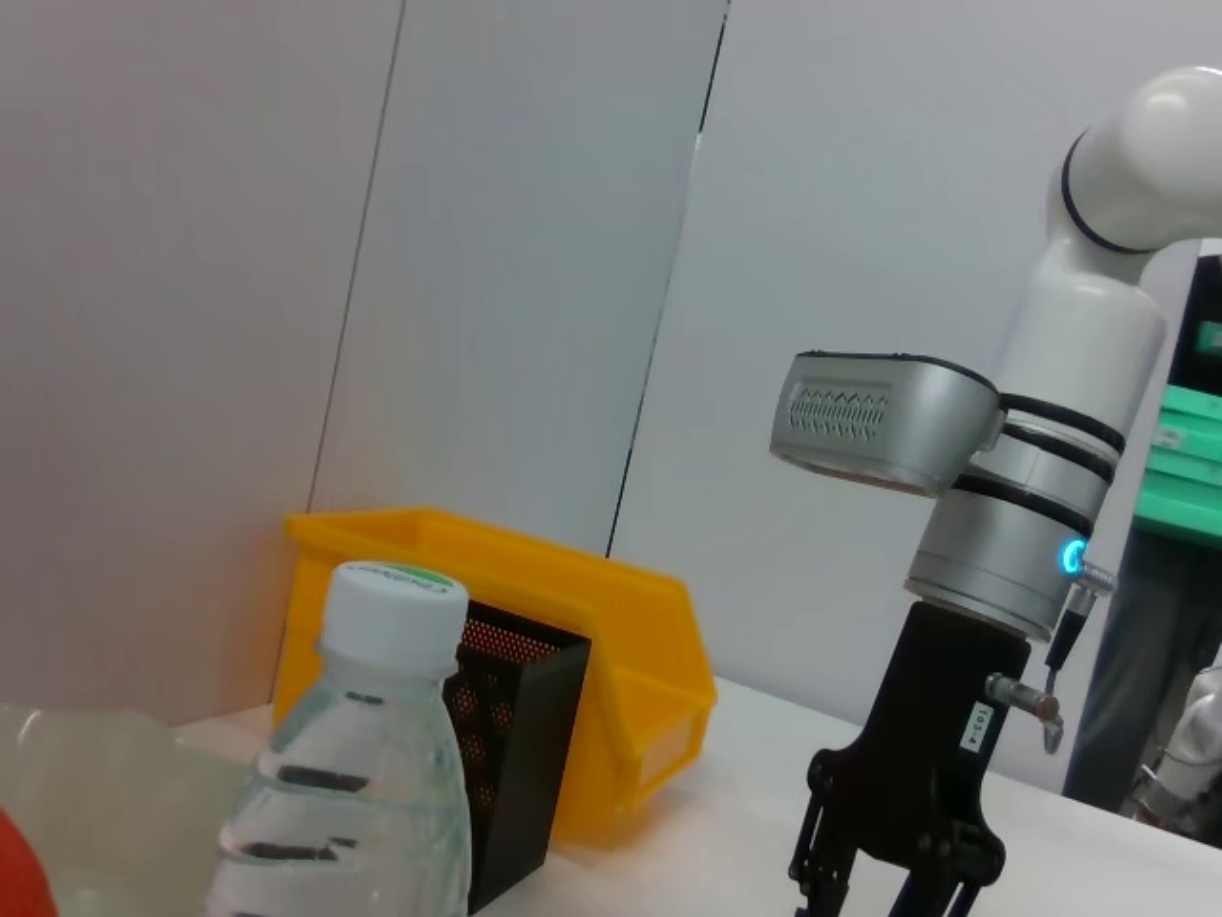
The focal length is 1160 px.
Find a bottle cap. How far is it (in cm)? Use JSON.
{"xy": [396, 616], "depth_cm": 25.5}
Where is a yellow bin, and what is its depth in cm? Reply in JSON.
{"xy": [646, 696], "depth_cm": 68.5}
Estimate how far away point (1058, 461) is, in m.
0.452
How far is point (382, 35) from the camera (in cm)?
64.1
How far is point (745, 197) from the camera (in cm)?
101.1
